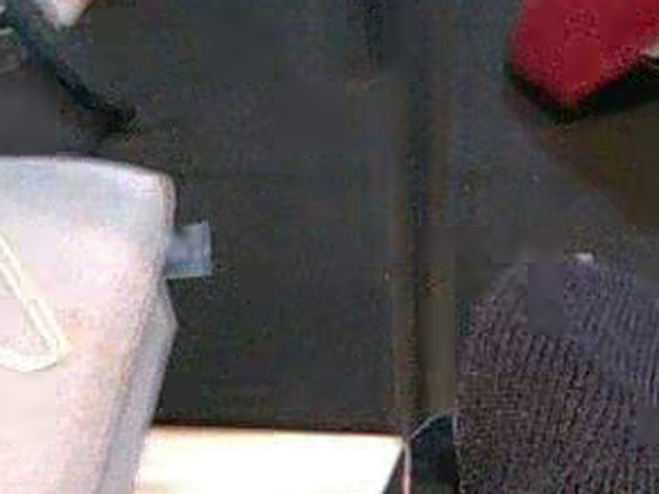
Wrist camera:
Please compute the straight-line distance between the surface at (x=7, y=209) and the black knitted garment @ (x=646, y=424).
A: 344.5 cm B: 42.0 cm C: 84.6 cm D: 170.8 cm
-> C
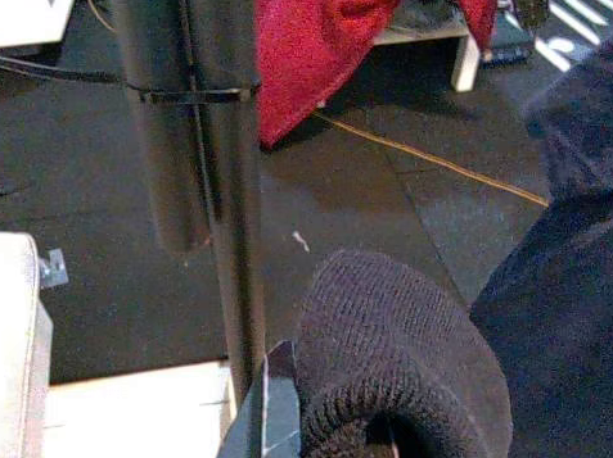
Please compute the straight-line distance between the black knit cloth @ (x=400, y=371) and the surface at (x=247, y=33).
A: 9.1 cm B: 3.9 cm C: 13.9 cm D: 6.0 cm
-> A
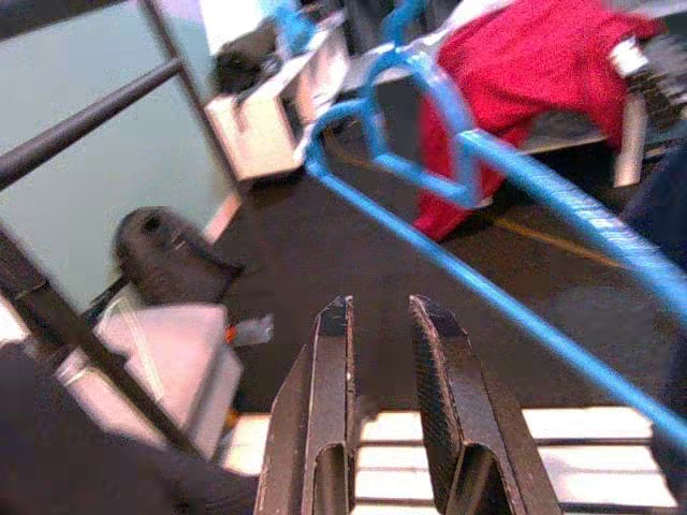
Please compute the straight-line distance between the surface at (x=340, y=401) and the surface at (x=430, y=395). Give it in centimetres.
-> 2.0 cm
